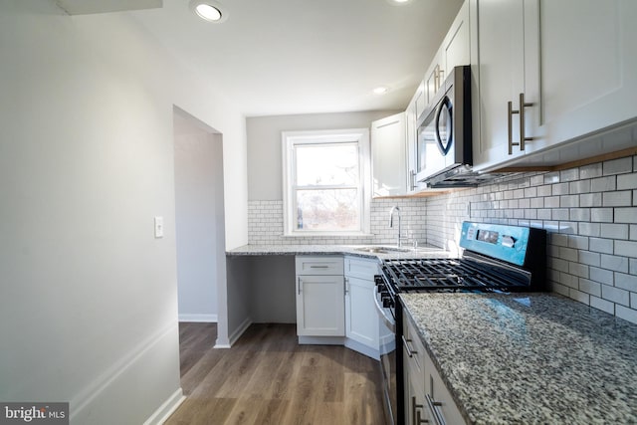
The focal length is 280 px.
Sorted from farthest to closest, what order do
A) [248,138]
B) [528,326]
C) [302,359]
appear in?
[248,138]
[302,359]
[528,326]

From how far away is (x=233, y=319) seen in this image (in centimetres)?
280

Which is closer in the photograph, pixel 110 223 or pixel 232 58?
pixel 110 223

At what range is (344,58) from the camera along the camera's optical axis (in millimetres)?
2025

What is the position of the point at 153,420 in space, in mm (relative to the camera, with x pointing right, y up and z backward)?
(-963, -1216, -1638)

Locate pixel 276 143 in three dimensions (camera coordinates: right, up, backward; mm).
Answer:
(-484, 786, -3205)

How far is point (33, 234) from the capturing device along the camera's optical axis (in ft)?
3.32

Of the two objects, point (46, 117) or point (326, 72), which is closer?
point (46, 117)

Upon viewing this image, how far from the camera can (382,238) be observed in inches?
122

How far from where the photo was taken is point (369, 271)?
7.70ft

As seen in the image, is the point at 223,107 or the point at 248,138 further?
the point at 248,138

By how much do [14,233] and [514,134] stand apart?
1.69 metres

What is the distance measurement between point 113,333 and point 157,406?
660mm

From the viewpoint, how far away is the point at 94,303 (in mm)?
1266

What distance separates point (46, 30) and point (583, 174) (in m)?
2.09

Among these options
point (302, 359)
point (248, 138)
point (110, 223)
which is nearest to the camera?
point (110, 223)

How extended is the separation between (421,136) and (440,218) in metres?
1.02

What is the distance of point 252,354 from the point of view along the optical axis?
2521mm

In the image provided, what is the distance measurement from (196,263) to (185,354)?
109 centimetres

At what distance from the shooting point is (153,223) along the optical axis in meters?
1.66

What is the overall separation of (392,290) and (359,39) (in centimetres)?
156

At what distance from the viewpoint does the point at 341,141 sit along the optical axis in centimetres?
319

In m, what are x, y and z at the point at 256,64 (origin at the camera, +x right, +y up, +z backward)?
(-0.46, 1.11, -2.09)
